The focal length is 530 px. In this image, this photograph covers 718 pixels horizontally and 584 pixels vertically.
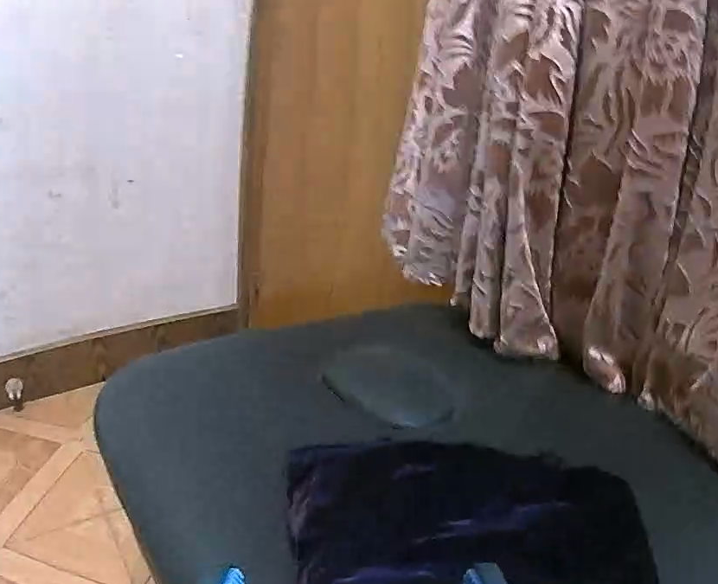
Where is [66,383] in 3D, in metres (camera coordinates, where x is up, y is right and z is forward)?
(-0.189, -0.715, 1.149)

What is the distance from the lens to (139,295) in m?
1.162

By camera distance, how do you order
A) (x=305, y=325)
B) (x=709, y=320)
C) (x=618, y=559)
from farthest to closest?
(x=305, y=325)
(x=709, y=320)
(x=618, y=559)

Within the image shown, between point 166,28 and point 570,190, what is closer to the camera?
point 570,190

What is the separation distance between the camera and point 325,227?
1028 mm

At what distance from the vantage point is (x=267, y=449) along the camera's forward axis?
40.7 cm

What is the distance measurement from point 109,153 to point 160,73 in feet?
0.654

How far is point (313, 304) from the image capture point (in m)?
1.102

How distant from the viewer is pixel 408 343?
1.961ft

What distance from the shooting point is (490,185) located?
56.1 cm

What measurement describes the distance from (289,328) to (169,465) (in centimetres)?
25.0

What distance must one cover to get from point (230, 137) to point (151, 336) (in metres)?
0.509

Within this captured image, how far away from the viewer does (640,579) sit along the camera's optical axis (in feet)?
0.963

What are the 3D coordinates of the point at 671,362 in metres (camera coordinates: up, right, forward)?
(-0.056, 0.332, 0.494)

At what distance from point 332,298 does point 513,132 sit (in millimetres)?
592

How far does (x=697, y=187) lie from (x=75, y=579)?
1.066m

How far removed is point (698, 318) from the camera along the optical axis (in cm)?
45.4

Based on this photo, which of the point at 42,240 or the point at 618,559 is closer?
the point at 618,559

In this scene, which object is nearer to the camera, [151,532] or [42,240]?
[151,532]

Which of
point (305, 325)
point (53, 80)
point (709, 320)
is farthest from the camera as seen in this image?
point (53, 80)

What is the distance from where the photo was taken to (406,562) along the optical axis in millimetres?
301

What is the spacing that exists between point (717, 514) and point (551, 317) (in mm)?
286

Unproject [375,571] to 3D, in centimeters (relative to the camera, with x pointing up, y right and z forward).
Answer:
(-17.0, 1.0, 29.4)
